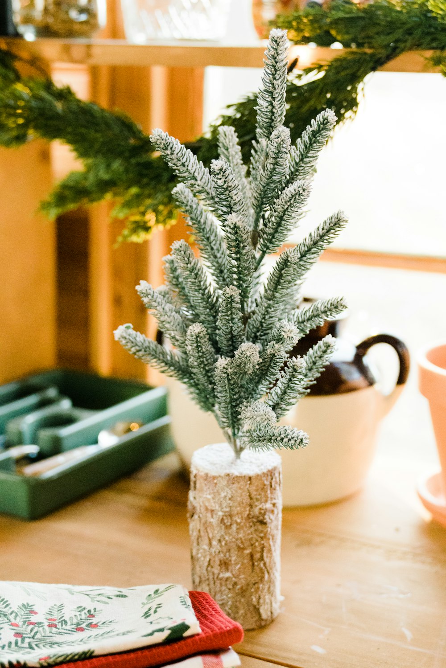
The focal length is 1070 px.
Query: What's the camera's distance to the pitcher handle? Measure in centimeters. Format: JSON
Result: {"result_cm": 98.6}
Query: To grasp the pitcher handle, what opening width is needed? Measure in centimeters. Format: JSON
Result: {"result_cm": 4.8}
